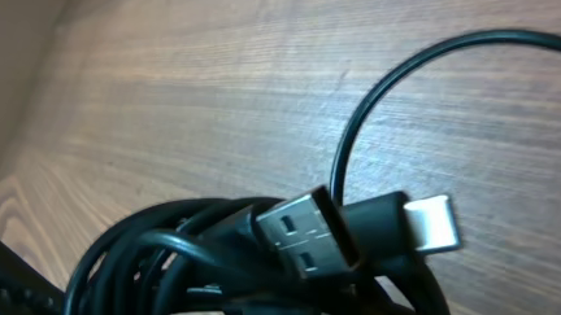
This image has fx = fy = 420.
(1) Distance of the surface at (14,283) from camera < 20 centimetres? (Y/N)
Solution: Y.
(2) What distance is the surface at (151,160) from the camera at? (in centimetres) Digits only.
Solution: 35
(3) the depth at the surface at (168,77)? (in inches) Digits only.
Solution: 15
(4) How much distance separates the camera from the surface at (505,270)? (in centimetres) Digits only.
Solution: 15
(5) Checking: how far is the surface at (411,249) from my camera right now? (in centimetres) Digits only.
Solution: 8
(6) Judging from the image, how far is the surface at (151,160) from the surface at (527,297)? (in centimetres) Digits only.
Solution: 29
